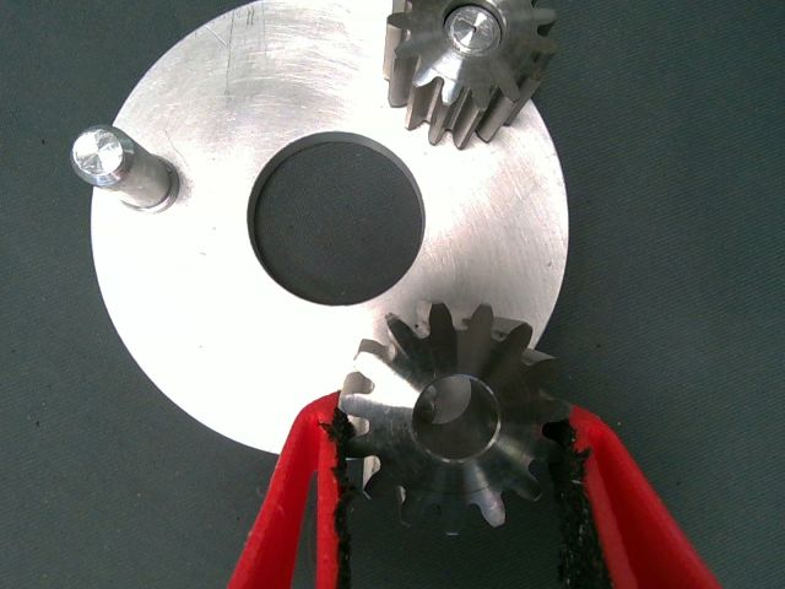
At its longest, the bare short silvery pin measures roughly 2.6 centimetres.
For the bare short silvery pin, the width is 1.3 centimetres.
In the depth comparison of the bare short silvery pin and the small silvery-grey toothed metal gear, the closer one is the small silvery-grey toothed metal gear.
